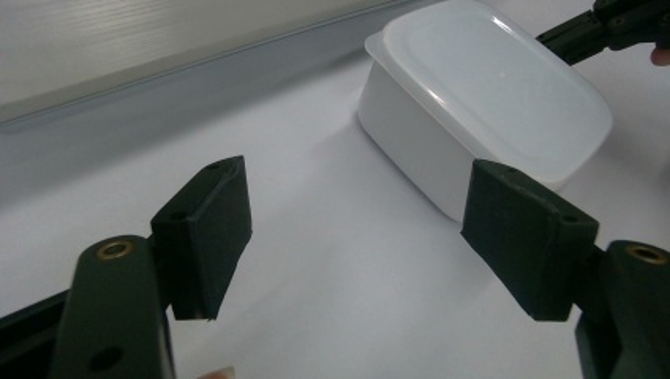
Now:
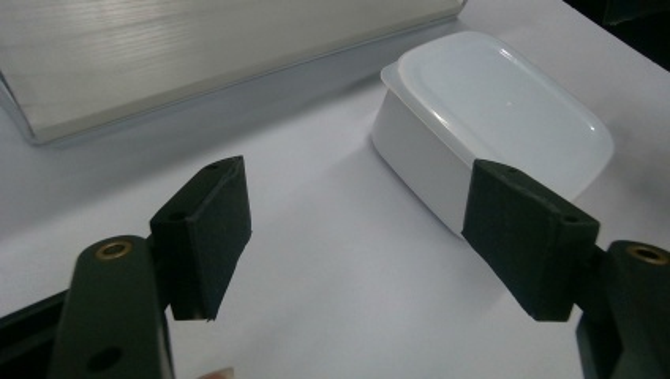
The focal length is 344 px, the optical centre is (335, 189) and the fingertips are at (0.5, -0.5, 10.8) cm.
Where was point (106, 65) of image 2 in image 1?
[62, 39]
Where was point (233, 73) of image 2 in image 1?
[207, 47]
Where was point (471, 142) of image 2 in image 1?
[465, 119]
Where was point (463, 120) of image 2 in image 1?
[456, 95]
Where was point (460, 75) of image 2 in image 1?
[451, 45]
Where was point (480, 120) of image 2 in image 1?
[474, 94]
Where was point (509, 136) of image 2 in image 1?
[505, 111]
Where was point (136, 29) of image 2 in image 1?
[95, 0]
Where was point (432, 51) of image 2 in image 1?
[420, 19]
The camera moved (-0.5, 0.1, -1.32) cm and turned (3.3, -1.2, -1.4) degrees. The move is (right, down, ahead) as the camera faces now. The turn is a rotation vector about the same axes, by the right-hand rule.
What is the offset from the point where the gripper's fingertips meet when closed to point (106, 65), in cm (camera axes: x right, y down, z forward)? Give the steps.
Match in image 1: (62, 39)
Lens distortion: small
Without the rotation = (62, 39) rotated by (-3.3, 1.2, 1.4) degrees = (83, 58)
Parallax in x = 83 - 106 = -23 px
Pixels from centre = 83 - 335 = -252 px
Depth = (focal length × move right - pixels from centre × move ahead) / parallax = (344 × (-0.5) - (-252) × (-1.32)) / (-23) = (-172 - 332.64) / (-23) = -504.64 / (-23) = 21.9 cm
Right of the camera ≈ -14.7 cm
Down from the camera ≈ -8.0 cm
Offset = (right, down, depth) - fingertips = (-14.7, -8.0, 21.9) - (0.5, -0.5, 10.8) = (-15.2, -7.5, 11.1) cm
Would the fingertips close on that exact spot? no
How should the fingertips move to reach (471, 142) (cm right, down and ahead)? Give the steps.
Match in image 1: (465, 119)
Lens distortion: small
Without the rotation = (465, 119) rotated by (-3.3, 1.2, 1.4) degrees = (473, 142)
Parallax in x = 473 - 471 = 2 px, too small to triangulate
Depth by eye ≈ 18.0 cm
Right of the camera = (x - centre x) × depth / focal length = (471 - 335) × 18.0 / 344 = 7.1 cm
Down from the camera = (y - centre y) × depth / focal length = (142 - 189) × 18.0 / 344 = -2.5 cm
Offset = (right, down, depth) - fingertips = (7.1, -2.5, 18.0) - (0.5, -0.5, 10.8) = (6.6, -2.0, 7.2) cm
Would the fingertips close on that exact spot? no
